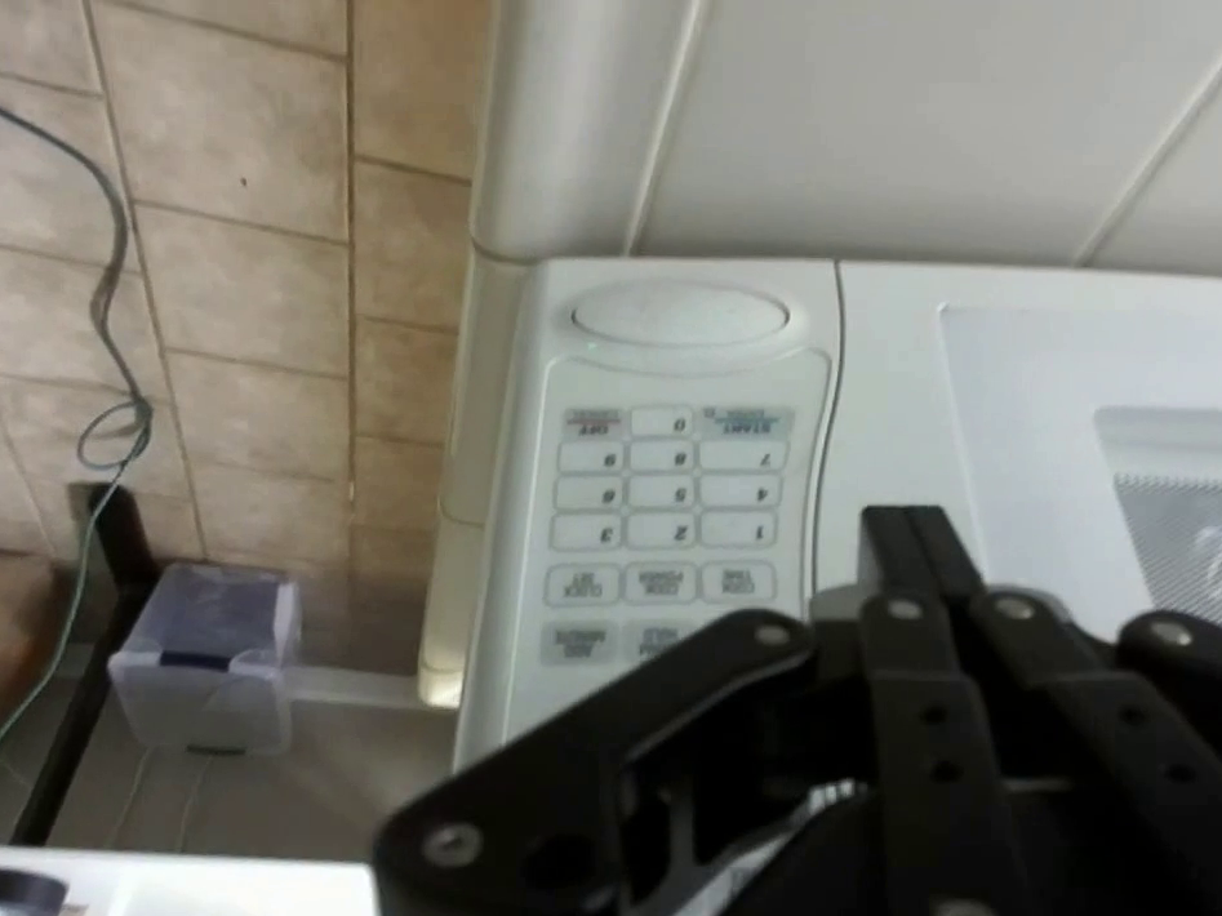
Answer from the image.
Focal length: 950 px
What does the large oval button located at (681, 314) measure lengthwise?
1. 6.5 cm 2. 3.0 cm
1
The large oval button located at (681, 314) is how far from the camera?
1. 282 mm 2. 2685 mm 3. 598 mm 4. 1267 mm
1
